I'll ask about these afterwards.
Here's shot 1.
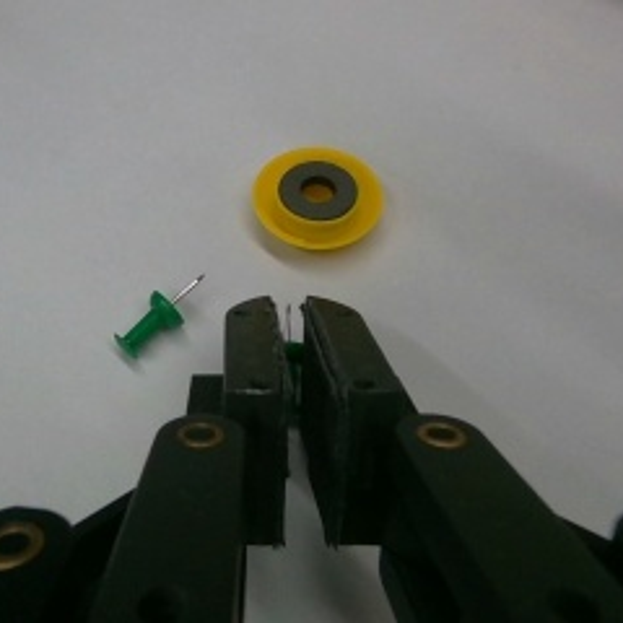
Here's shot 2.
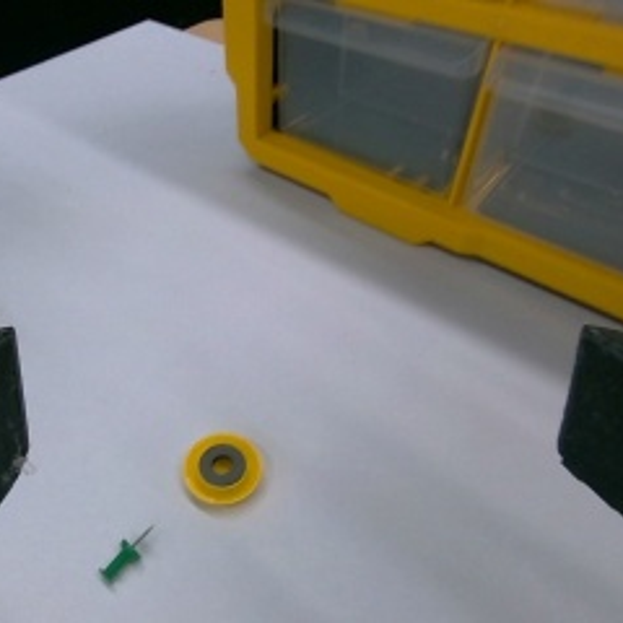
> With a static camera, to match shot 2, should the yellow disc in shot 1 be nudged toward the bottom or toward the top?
toward the bottom
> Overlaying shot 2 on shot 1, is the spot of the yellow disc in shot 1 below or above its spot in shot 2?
above
